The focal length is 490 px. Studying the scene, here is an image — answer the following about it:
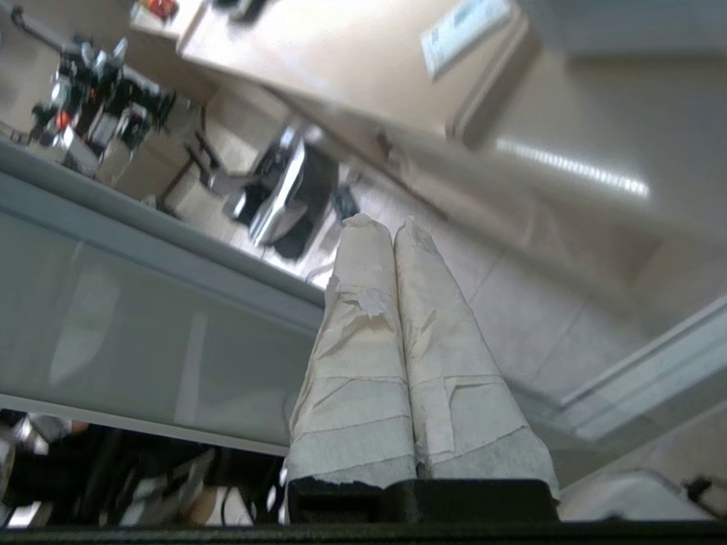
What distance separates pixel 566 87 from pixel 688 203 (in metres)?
0.18

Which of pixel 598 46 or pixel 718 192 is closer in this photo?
pixel 718 192

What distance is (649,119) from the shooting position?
0.42m

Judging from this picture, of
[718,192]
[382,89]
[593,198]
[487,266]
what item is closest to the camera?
[718,192]

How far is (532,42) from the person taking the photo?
0.54 metres

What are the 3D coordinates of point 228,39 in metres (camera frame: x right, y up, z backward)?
(-0.419, 0.720, -1.501)

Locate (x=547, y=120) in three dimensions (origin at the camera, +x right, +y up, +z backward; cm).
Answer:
(18.3, 15.1, -49.3)

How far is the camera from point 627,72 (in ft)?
1.46

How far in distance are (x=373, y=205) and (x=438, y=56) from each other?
1.51 m

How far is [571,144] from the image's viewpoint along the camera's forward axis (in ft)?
1.52

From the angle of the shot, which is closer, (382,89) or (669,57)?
(669,57)

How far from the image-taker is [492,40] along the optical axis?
1.944 ft

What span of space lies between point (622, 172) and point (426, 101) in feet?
0.99

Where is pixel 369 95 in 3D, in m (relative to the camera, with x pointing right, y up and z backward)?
(0.009, 0.272, -0.756)

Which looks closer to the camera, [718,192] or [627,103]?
[718,192]

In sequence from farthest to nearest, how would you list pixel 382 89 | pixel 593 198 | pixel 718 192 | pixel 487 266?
pixel 487 266 > pixel 382 89 > pixel 593 198 > pixel 718 192

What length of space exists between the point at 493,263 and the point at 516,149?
3.489 feet

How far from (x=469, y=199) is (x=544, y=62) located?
2.285ft

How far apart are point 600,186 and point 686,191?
6.7cm

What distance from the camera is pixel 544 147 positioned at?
1.592ft

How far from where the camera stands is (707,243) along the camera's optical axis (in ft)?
1.19

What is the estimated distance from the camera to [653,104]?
41.7cm

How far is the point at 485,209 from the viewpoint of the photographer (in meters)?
1.16
